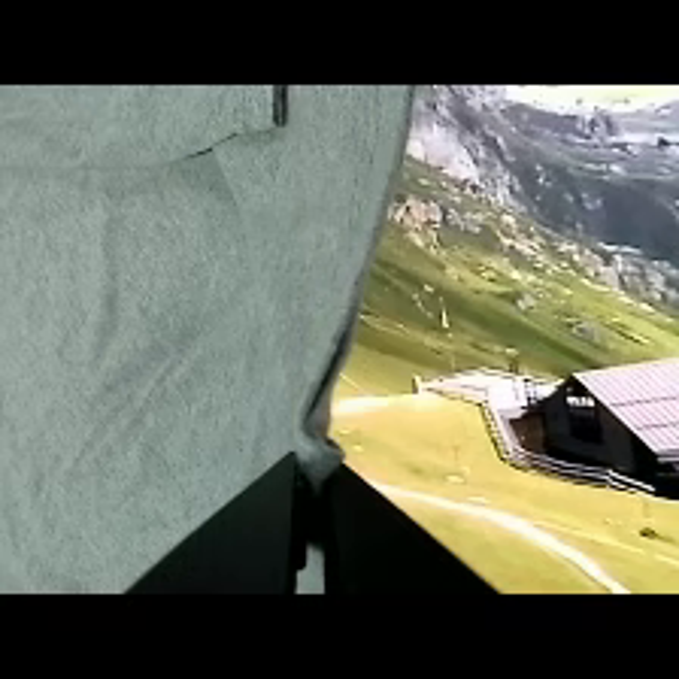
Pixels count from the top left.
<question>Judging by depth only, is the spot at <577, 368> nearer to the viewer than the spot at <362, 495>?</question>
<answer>nope</answer>
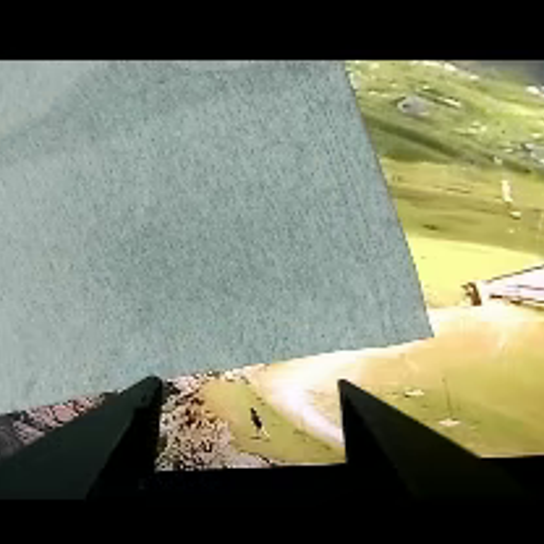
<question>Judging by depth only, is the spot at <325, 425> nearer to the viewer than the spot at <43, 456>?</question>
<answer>nope</answer>
